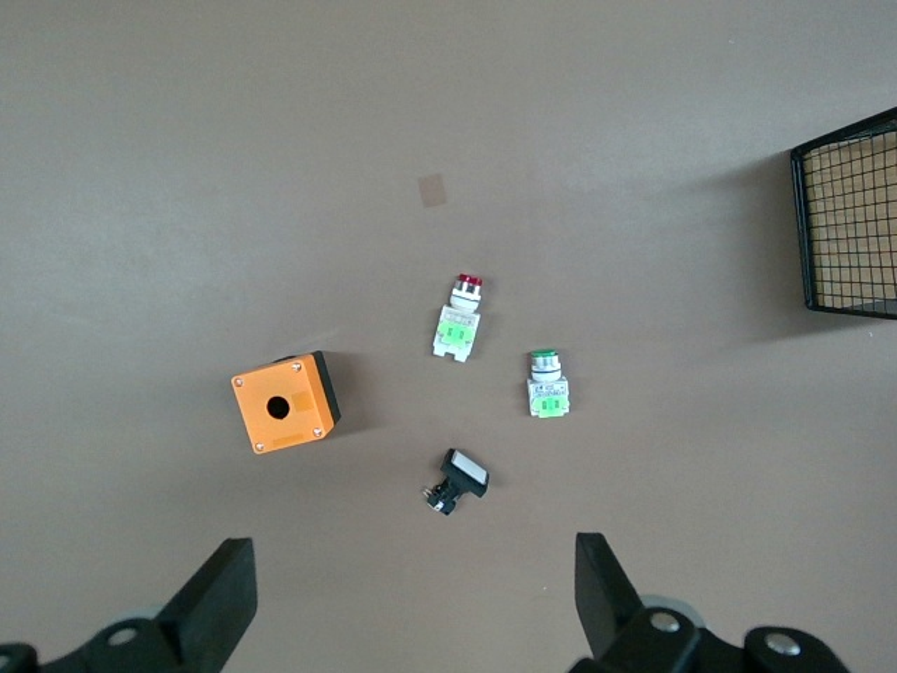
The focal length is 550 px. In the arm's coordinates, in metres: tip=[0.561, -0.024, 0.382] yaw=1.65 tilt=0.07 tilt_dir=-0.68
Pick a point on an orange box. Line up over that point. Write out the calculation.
Orange box: pixel (285, 398)
Where the gripper would land: (462, 352)
Error right in the picture ≈ -0.168 m
Error up in the picture ≈ -0.038 m
Picture right, in the arm's axes = (cos(yaw), sin(yaw)) = (cos(1.65), sin(1.65)) = (-0.079, 0.997)
Picture up, in the arm's axes = (-sin(yaw), cos(yaw)) = (-0.997, -0.079)
Move = error right * picture right + error up * picture up = -0.168 * (-0.079, 0.997) + (-0.038) * (-0.997, -0.079) = (0.051, -0.164) m
New position = tip + move = (0.561, -0.024) + (0.051, -0.164) = (0.612, -0.188) m
Distance to move = sqrt(0.051^2 + (-0.164)^2) = 0.172 m
Lined up before moving (within 0.02 m)? 0.172 >= 0.02, so no
